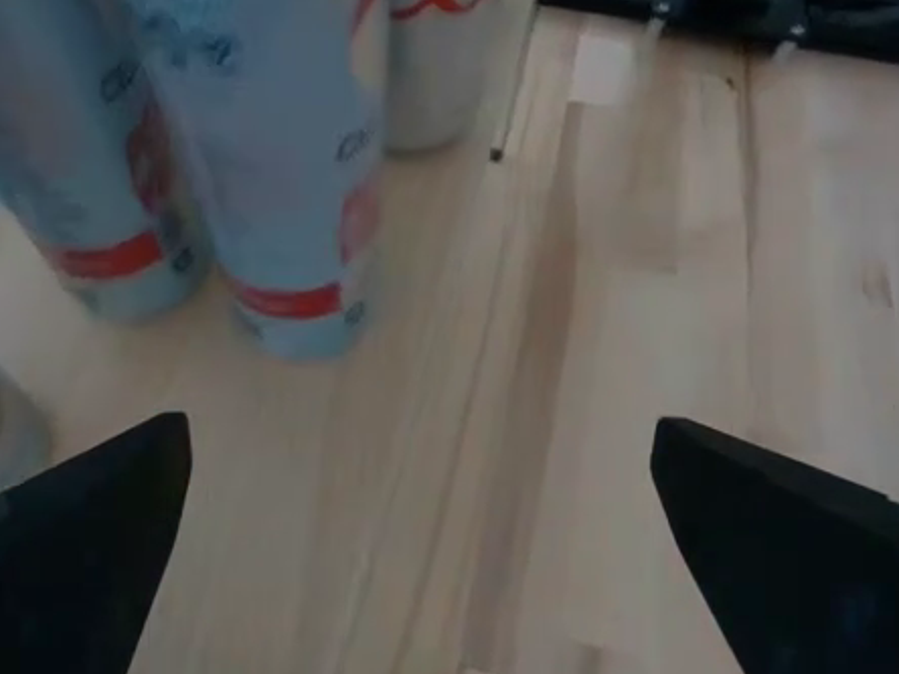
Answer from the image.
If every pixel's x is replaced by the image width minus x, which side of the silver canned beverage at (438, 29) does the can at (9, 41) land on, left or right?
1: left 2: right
2
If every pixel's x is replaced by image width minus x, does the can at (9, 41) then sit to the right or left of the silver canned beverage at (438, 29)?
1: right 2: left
1
